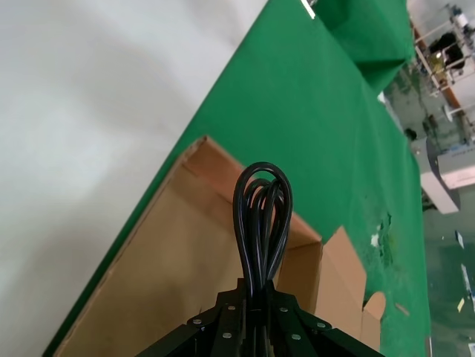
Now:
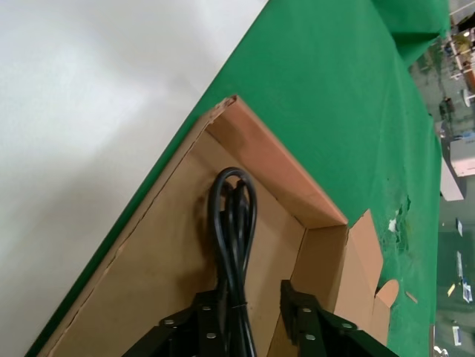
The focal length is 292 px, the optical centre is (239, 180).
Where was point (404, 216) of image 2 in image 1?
[386, 231]
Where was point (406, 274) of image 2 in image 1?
[393, 286]
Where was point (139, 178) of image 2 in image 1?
[125, 213]
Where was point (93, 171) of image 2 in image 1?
[85, 210]
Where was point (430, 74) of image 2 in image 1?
[410, 94]
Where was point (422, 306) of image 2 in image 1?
[414, 318]
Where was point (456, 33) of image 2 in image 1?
[429, 55]
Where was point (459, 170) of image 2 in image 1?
[449, 183]
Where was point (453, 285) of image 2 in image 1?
[462, 299]
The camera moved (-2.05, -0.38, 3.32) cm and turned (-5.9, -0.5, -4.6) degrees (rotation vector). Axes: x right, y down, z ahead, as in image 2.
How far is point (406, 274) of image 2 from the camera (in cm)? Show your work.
Same point in image 1: (393, 286)
Lens distortion: small
Without the rotation = (393, 286) rotated by (5.9, 0.5, 4.6) degrees = (384, 265)
Shift in x = 384 − 406 = -22 px
Pixels from centre = 384 − 239 = 145 px
Depth = (focal length × move right − pixels from centre × move ahead) ÷ shift = (292 × (-2.05) − 145 × 3.32) ÷ (-22) = (-598.6 − 481.4) ÷ (-22) = -1080 ÷ (-22) = 49.1 cm
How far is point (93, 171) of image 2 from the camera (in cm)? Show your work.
Same point in image 1: (85, 210)
Lens distortion: small
Without the rotation = (85, 210) rotated by (5.9, 0.5, 4.6) degrees = (88, 168)
Shift in x = 88 − 93 = -5 px, too small to triangulate
Depth by eye ≈ 18.8 cm
